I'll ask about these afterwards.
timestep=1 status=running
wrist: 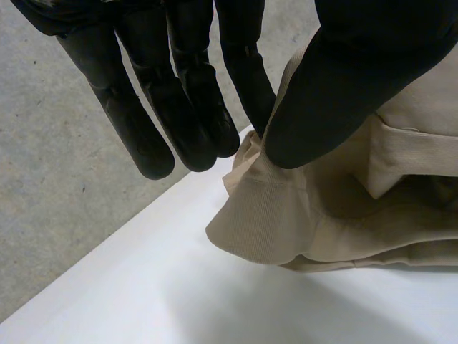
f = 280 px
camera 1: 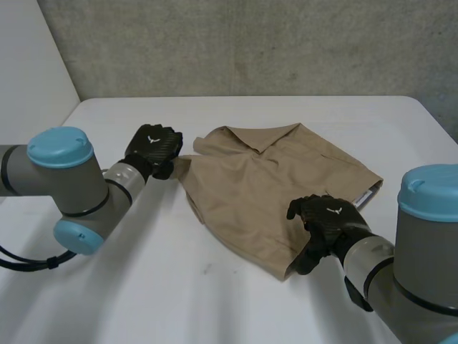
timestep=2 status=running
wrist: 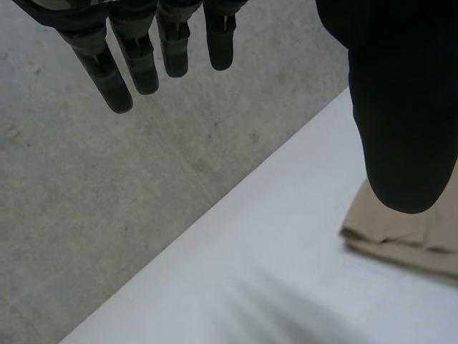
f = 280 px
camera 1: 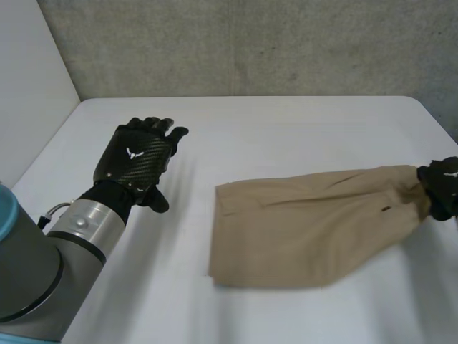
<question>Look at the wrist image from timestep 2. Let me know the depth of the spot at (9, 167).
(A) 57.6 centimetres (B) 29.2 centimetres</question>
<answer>A</answer>
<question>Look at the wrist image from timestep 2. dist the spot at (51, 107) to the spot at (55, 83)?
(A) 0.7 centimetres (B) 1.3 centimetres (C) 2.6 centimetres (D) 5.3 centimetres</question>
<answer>D</answer>
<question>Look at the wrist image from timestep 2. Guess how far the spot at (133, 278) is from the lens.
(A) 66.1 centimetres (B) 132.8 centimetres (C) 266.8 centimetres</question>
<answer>A</answer>
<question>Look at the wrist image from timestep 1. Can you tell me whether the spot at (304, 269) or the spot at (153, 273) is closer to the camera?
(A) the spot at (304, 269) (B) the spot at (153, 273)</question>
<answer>A</answer>
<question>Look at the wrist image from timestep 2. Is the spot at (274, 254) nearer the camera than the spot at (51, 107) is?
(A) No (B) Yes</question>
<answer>B</answer>
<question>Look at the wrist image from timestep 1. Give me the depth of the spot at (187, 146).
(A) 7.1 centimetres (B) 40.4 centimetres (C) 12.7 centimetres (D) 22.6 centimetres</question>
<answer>C</answer>
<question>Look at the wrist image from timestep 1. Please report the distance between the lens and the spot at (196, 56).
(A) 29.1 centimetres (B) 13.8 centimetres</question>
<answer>B</answer>
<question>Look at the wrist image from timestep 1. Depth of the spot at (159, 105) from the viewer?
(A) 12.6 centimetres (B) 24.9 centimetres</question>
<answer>A</answer>
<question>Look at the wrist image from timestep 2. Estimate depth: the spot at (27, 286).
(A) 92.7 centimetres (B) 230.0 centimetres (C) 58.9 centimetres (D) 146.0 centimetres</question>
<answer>C</answer>
